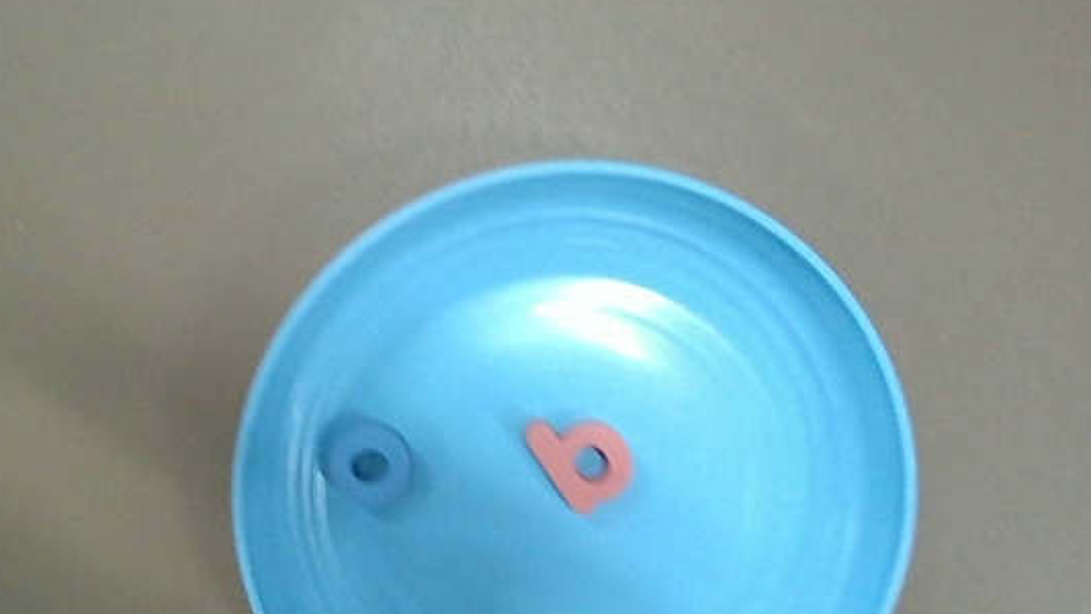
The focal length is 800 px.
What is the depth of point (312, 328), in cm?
22.7
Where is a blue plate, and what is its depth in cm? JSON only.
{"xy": [684, 598], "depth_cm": 25.5}
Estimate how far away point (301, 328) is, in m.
0.22
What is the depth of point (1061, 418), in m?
0.25
